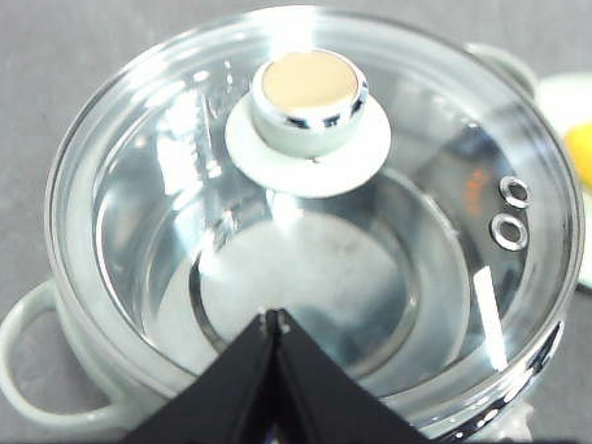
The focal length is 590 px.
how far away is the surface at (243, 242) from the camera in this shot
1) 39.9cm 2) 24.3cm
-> 1)
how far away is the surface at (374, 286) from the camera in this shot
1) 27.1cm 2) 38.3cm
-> 2)
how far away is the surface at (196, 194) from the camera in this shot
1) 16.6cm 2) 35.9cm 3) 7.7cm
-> 2)
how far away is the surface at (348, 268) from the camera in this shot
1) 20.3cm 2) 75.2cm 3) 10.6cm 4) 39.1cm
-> 4)
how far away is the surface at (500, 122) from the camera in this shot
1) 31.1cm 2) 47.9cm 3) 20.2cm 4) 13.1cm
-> 1)
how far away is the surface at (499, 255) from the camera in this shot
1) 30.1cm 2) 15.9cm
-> 1)
